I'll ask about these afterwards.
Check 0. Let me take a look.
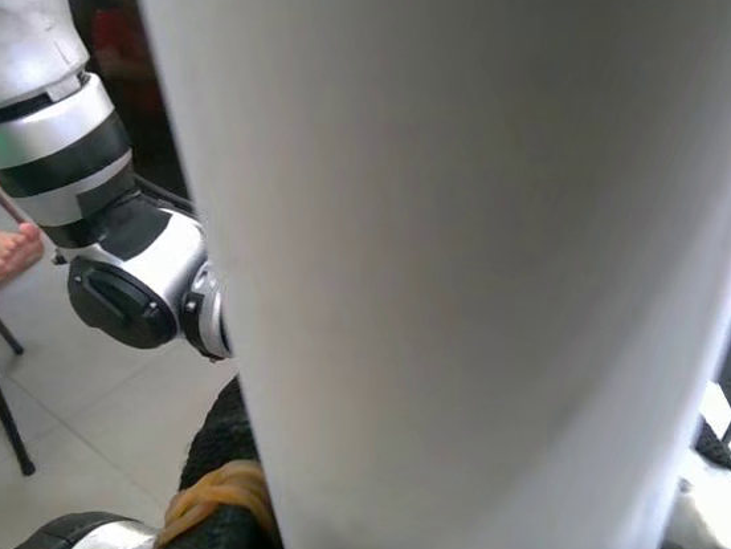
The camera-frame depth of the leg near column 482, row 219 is 0.04 metres.
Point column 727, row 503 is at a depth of 0.06 metres.
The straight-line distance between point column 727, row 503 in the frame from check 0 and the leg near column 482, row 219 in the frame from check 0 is 0.05 metres.
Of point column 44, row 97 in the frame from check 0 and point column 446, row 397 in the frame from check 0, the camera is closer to point column 446, row 397 in the frame from check 0.
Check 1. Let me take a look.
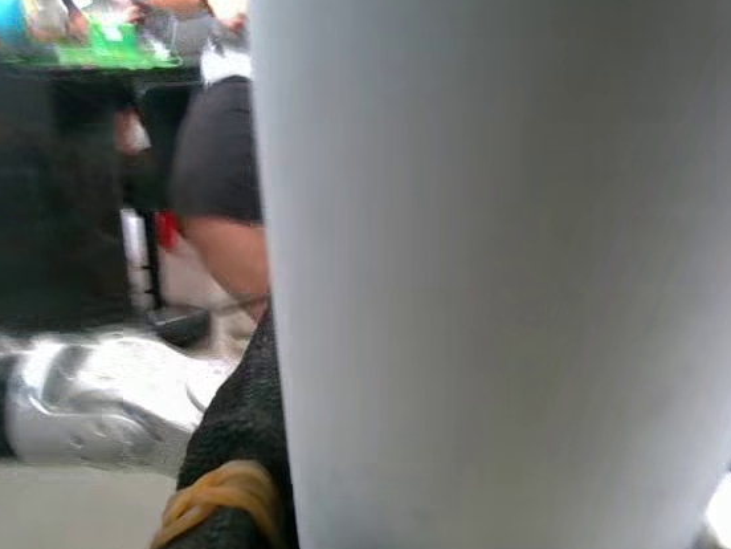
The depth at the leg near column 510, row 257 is 0.05 metres.
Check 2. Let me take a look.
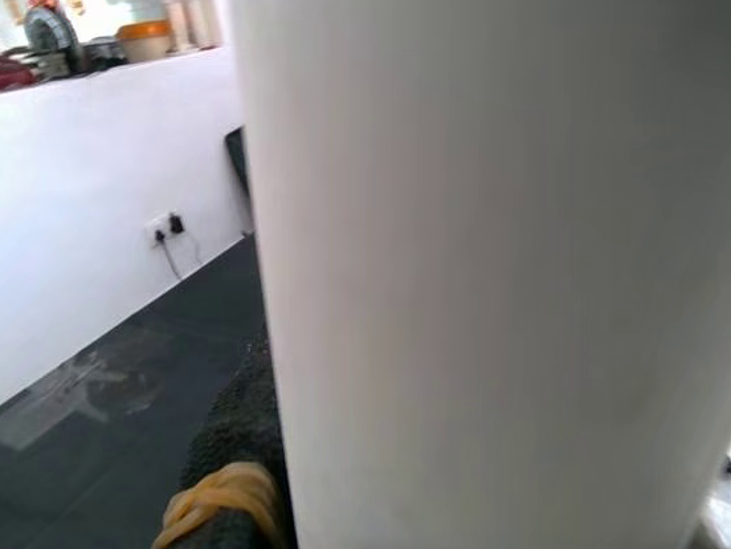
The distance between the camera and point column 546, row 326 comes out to 0.05 metres.
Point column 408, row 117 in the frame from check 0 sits 0.04 metres from the camera.
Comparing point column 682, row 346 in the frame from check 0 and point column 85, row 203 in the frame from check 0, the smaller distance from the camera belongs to point column 682, row 346 in the frame from check 0.
